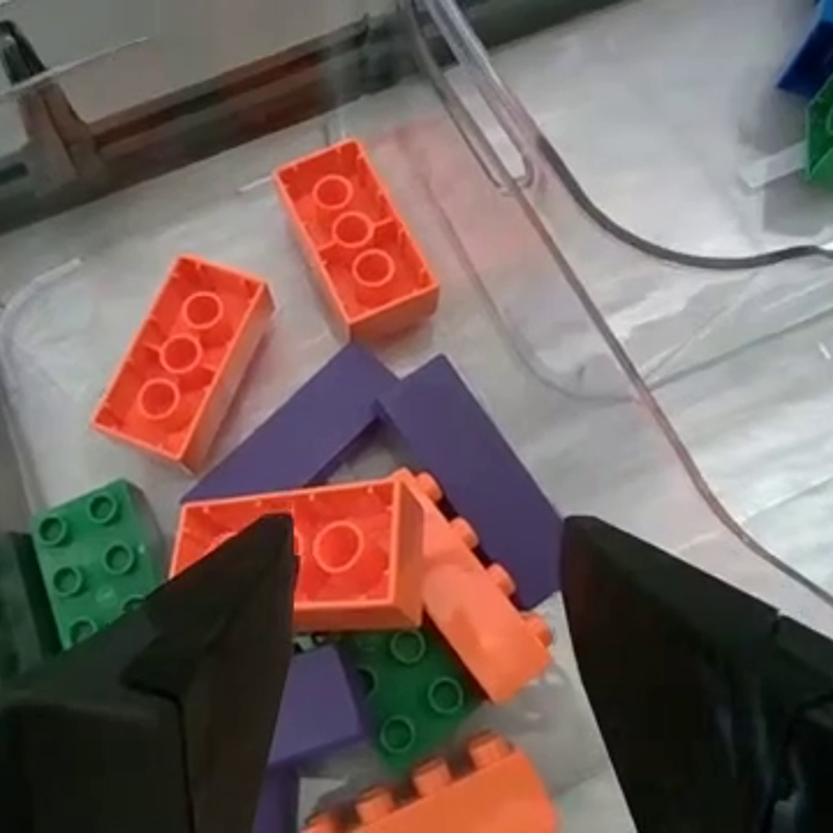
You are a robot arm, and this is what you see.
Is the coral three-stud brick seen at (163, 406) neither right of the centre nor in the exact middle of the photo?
yes

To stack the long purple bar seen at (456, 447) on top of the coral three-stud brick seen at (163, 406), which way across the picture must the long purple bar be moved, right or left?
left

